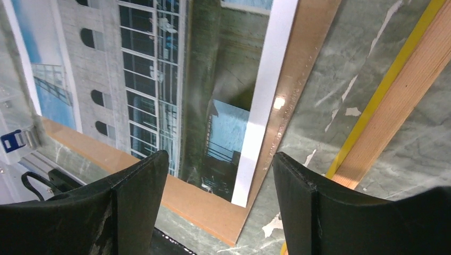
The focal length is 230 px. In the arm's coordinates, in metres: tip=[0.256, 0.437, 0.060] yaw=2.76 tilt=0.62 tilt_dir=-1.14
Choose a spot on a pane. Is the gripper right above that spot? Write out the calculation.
Pane: at (141, 103)
Where the gripper would land: (245, 130)
Gap right in the picture ~ -0.105 m
Gap up in the picture ~ 0.006 m
Picture right, in the arm's axes = (cos(yaw), sin(yaw)) = (cos(2.76), sin(2.76)) = (-0.928, 0.372)
Picture up, in the arm's axes = (-sin(yaw), cos(yaw)) = (-0.372, -0.928)
Move = gap right * picture right + gap up * picture up = -0.105 * (-0.928, 0.372) + 0.006 * (-0.372, -0.928) = (0.095, -0.045) m
Target = tip + move = (0.256, 0.437) + (0.095, -0.045) = (0.351, 0.392) m
Distance to move = sqrt(0.095**2 + (-0.045)**2) = 0.105 m
Lined up (within 0.02 m)? 0.105 >= 0.02, so no
